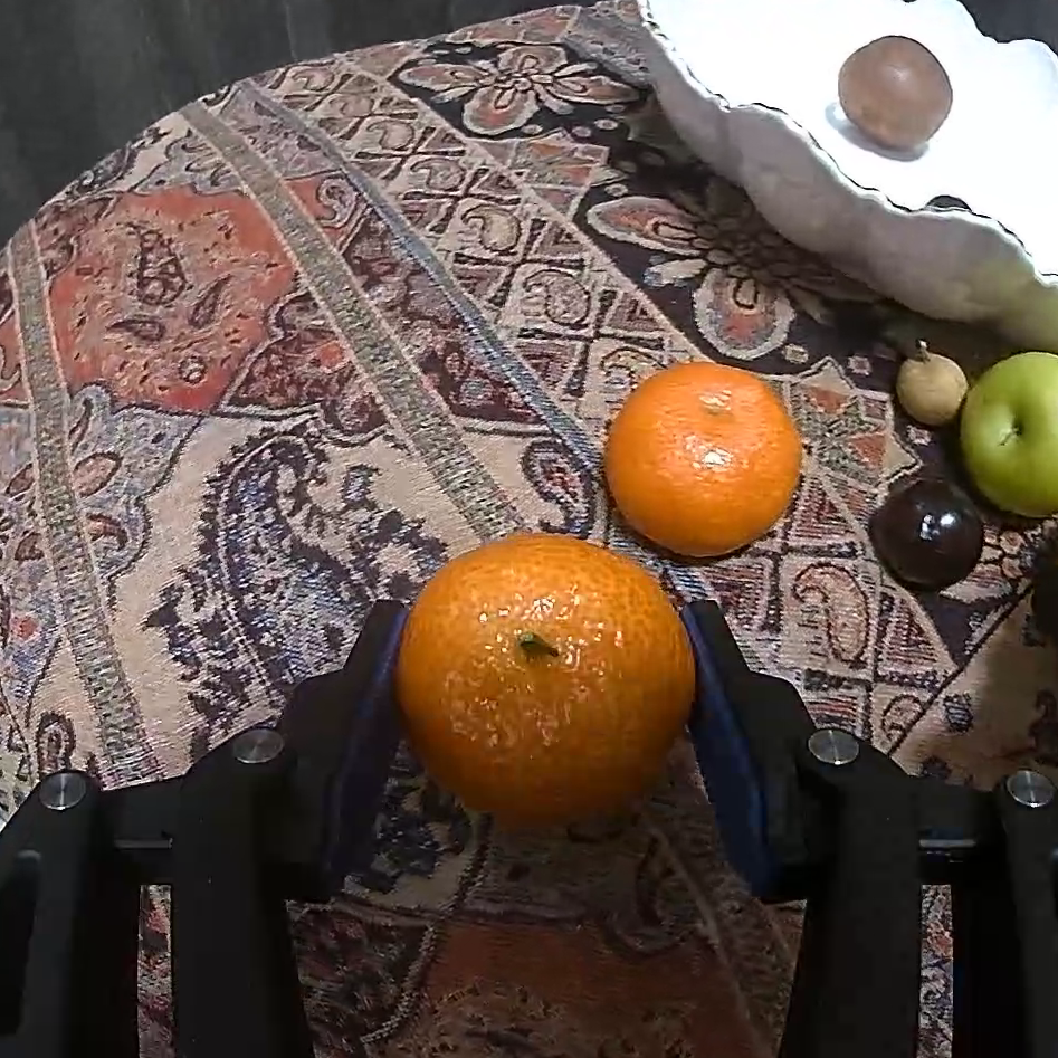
Query: Does moving the mandarin at [704, 446] rightward, as the camera sees it, eat into the gap between it and the green apple at [1032, 416]?
Result: Yes.
Query: For a person facing the camera, which one is on their right, the mandarin at [704, 446] or the green apple at [1032, 416]?
Result: The mandarin.
